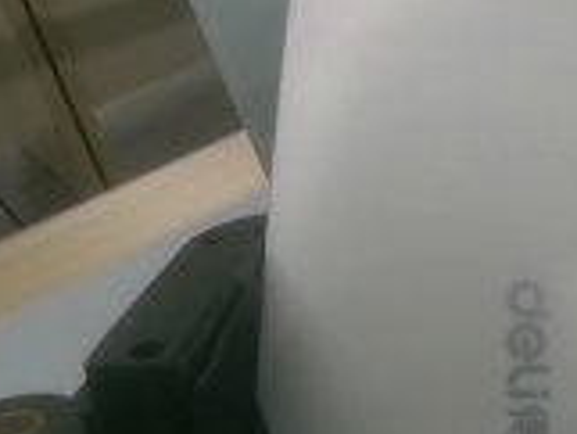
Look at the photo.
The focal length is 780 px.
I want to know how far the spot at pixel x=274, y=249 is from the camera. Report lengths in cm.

around 9 centimetres

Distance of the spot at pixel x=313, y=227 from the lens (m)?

around 0.09 metres

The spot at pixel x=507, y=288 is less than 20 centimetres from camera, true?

yes

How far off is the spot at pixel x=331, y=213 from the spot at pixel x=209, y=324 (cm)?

around 2 centimetres

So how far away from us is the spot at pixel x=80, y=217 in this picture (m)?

around 0.50 metres

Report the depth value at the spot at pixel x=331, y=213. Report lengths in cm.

around 9 centimetres

